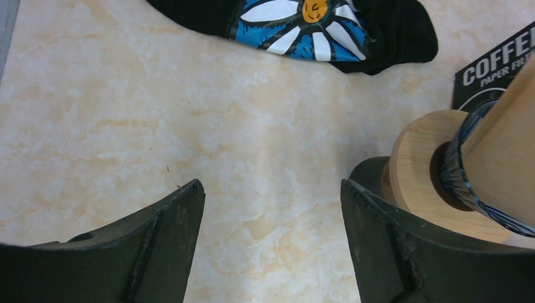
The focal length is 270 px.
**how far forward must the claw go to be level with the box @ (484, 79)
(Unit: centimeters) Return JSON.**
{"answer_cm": 23.1}

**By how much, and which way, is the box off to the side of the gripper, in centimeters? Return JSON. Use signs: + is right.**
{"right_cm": 28.8}

